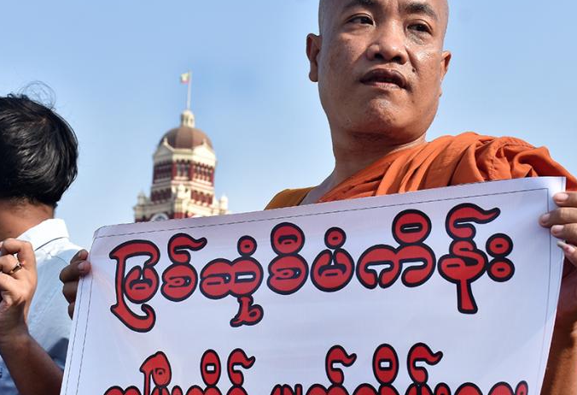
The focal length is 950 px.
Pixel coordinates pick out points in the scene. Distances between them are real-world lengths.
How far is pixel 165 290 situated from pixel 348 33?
0.73 meters

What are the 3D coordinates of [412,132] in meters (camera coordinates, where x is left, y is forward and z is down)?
(-0.30, 2.27, -0.15)

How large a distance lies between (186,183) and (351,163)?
75.4 meters

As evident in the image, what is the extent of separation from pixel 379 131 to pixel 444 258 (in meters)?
0.54

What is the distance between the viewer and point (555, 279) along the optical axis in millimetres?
1639

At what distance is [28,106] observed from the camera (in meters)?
2.91

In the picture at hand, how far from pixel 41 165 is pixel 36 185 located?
0.21 ft

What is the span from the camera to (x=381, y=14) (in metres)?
2.22

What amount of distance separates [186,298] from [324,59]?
27.8 inches

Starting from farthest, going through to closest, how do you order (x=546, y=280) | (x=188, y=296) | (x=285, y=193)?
(x=285, y=193) → (x=188, y=296) → (x=546, y=280)

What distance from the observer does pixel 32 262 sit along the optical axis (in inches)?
88.5

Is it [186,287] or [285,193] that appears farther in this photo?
[285,193]

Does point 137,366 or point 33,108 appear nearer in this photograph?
point 137,366

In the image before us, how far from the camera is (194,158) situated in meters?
78.2

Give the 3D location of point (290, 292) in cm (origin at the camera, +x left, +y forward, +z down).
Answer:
(0, 189, 19)

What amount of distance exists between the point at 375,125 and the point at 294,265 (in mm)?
460

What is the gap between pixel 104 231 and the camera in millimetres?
2215

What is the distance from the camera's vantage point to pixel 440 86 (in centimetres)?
234

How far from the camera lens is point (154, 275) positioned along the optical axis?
211 centimetres

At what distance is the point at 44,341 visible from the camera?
2425 millimetres

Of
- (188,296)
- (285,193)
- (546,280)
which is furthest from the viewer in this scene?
(285,193)

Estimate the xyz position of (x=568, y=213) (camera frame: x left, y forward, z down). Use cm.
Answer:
(-47, 164, 3)

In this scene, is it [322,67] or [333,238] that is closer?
[333,238]
